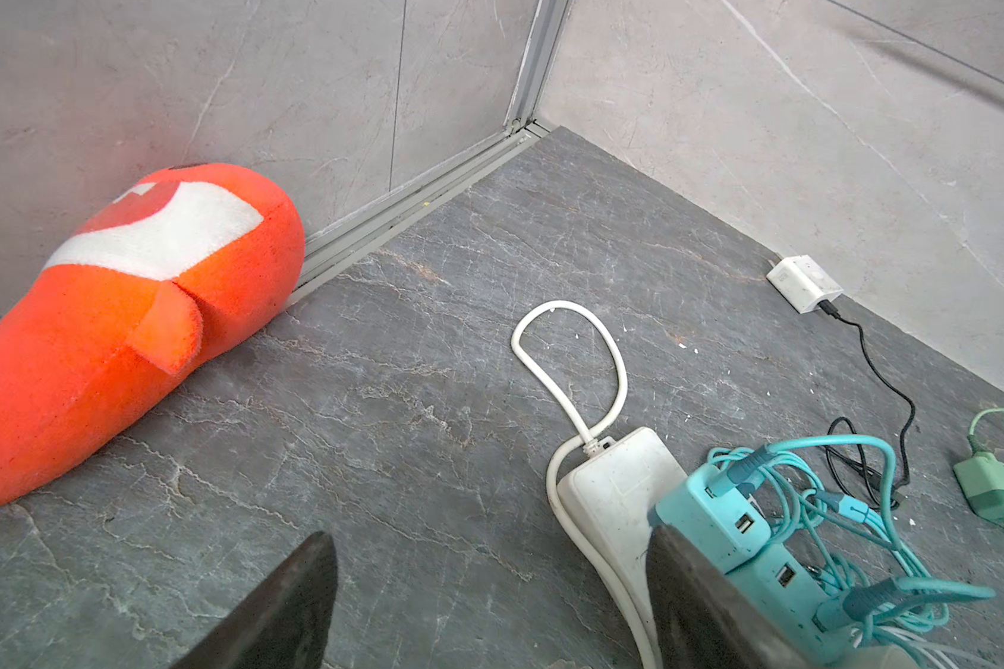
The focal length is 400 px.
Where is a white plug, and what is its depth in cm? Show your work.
Location: (801, 280)
Endpoints: (787, 300), (821, 268)
Apparent size = sqrt((821 - 787)^2 + (300 - 268)^2) = 47 px
True size: about 5.3 cm
Depth = focal length * true size / apparent size = 400 * 5.3 / 47 = 45.1 cm
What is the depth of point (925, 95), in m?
0.42
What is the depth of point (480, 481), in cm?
24.8
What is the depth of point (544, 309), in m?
0.35
